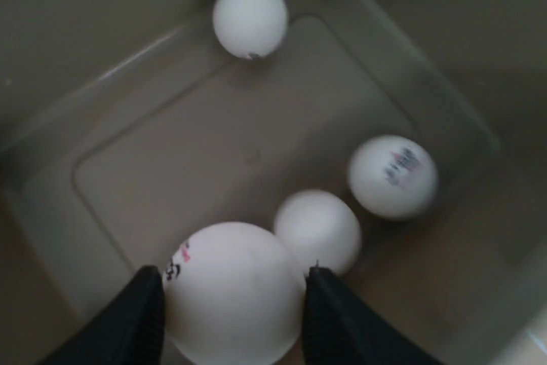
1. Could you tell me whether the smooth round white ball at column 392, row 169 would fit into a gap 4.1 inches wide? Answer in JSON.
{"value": true}
